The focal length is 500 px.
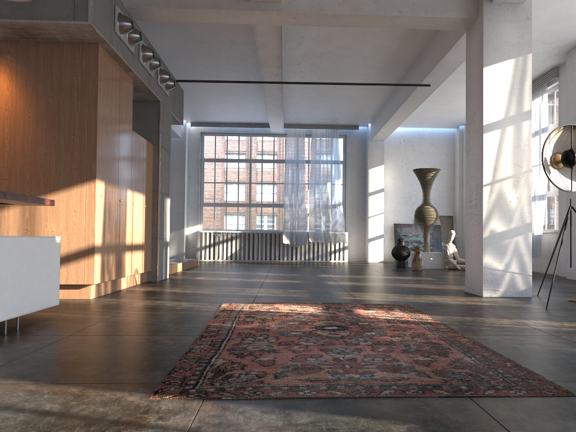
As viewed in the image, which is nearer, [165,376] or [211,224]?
[165,376]

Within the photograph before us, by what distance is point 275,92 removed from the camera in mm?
9642

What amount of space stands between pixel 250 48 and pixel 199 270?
433 centimetres

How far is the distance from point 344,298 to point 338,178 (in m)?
9.26

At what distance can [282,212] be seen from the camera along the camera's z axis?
14.6m

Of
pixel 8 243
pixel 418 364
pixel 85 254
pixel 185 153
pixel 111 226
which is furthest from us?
pixel 185 153

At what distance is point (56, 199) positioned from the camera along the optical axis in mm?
5209

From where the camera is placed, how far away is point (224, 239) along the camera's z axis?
46.5 feet

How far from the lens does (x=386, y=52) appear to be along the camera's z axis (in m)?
8.80

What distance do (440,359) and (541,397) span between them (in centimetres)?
68

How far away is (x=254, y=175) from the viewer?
14586mm

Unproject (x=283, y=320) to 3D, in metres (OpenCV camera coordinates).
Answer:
(-0.20, 0.73, 3.90)

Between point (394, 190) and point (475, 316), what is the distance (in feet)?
35.3

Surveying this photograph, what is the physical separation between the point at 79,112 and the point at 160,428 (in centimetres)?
444

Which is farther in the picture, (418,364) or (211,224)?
(211,224)

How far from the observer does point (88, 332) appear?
3415 millimetres

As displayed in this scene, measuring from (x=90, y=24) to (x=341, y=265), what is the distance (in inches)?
346

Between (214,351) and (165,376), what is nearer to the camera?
(165,376)

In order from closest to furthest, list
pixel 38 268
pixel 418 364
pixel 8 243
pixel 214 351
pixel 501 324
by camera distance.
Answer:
1. pixel 418 364
2. pixel 214 351
3. pixel 8 243
4. pixel 38 268
5. pixel 501 324

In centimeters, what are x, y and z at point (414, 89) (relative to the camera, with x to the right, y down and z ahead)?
(199, -260, 943)

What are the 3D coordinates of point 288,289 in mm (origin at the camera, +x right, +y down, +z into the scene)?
(-260, 808, 6382)

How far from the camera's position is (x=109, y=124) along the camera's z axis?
560cm

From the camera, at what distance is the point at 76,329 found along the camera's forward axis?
11.6 ft
